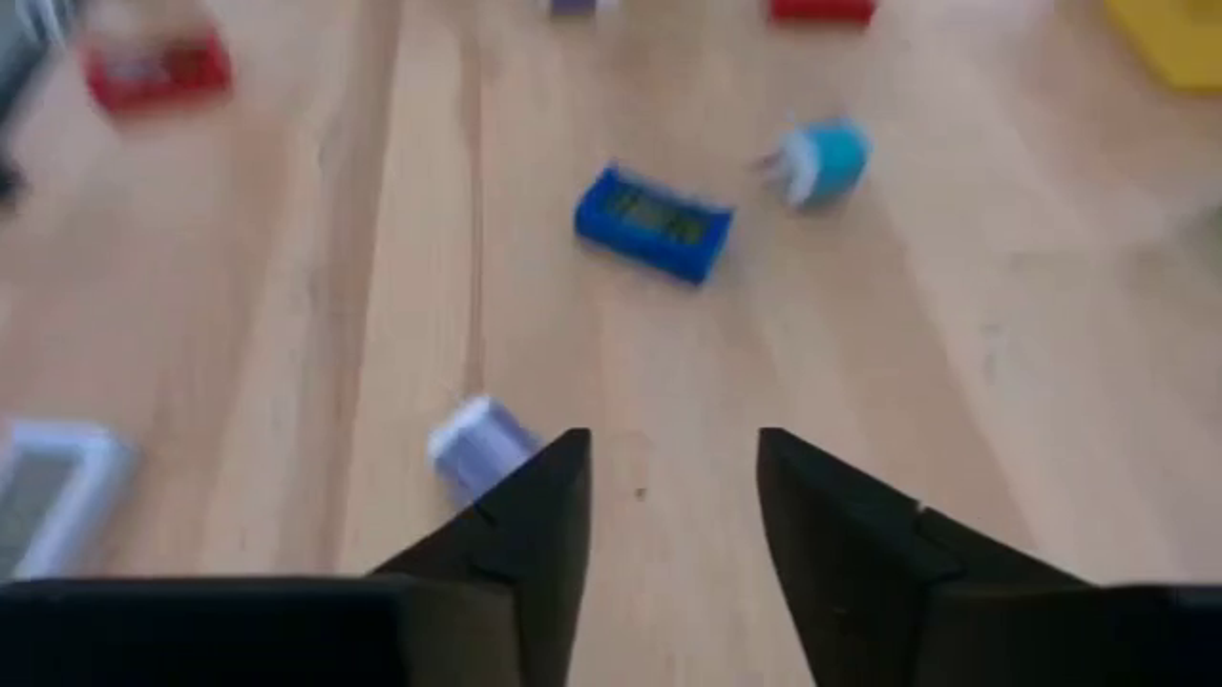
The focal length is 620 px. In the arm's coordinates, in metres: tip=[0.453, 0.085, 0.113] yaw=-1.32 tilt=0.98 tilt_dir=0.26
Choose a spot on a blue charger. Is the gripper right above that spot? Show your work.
Blue charger: pixel (659, 228)
Where the gripper would land: (653, 604)
Offset right in the image ≈ 0.007 m
Offset up in the image ≈ 0.148 m
Image right, in the arm's axes = (cos(yaw), sin(yaw)) = (cos(-1.32), sin(-1.32)) = (0.248, -0.969)
Image up, in the arm's axes = (-sin(yaw), cos(yaw)) = (0.969, 0.248)
Move = offset right * image right + offset up * image up = 0.007 * (0.248, -0.969) + 0.148 * (0.969, 0.248) = (0.145, 0.030) m
Goal = tip + move = (0.453, 0.085) + (0.145, 0.030) = (0.598, 0.115) m
Length of the move = sqrt(0.145^2 + 0.030^2) = 0.148 m
Lined up (within 0.02 m)? 0.148 >= 0.02, so no
